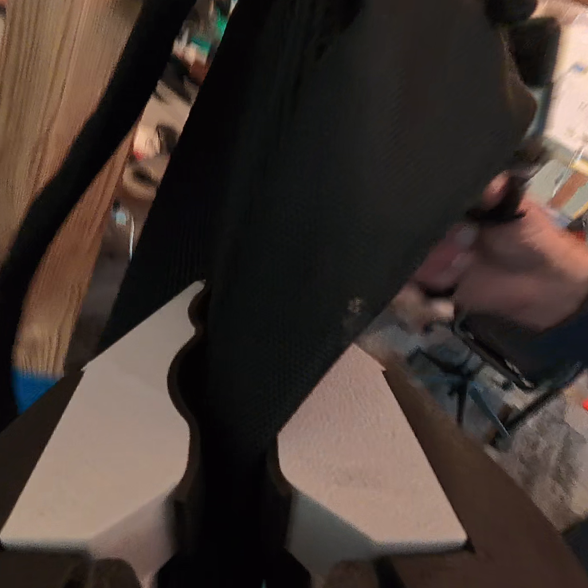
Of the two, point 496,199 and point 226,259, the farther is point 496,199.
The range from the camera to point 138,570 is 6 cm.
Of point 502,501 and point 497,261, the camera is farther from point 497,261.
From point 17,437 to point 439,368 it is 282 cm.
Looking at point 439,368 and point 17,437, the one further back is point 439,368.
Point 496,199 lies at a distance from point 497,261 of about 5 cm.
